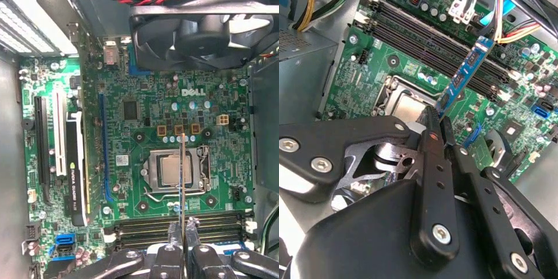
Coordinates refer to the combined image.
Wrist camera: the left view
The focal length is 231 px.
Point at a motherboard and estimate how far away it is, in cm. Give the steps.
Location: (128, 116)
Endpoints: (26, 164), (250, 156)
Size in pixels = √((250 − 26)² + (164 − 156)²) = 224 px
Real size ≈ 24.3 cm
Depth = focal length × real size ÷ size in pixels = 231 × 24.3 ÷ 224 = 25.1 cm
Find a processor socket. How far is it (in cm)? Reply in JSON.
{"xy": [174, 171], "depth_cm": 24.7}
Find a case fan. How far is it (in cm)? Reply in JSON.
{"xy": [215, 29], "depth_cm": 13.9}
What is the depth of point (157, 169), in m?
0.25
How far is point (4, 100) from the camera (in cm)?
21.7
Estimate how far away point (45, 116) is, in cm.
23.5
